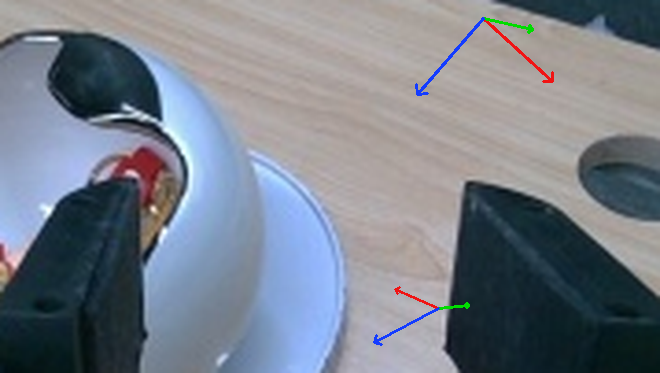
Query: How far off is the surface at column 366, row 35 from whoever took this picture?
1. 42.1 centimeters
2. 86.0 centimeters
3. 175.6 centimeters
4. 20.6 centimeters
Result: 1
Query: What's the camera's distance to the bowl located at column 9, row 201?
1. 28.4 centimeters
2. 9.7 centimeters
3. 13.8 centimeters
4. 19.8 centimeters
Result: 1
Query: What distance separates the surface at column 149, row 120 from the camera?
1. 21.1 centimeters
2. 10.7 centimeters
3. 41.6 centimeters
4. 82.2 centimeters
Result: 1
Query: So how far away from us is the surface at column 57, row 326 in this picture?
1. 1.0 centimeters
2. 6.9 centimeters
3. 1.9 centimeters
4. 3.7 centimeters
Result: 2
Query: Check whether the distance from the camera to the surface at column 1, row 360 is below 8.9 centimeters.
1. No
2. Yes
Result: 2
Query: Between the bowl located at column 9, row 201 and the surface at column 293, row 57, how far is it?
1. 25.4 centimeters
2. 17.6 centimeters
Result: 2
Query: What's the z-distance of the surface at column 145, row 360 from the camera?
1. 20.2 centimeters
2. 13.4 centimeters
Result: 1
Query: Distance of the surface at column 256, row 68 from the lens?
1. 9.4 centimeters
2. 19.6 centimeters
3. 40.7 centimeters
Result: 3
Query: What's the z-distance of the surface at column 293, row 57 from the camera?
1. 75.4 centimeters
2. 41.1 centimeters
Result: 2
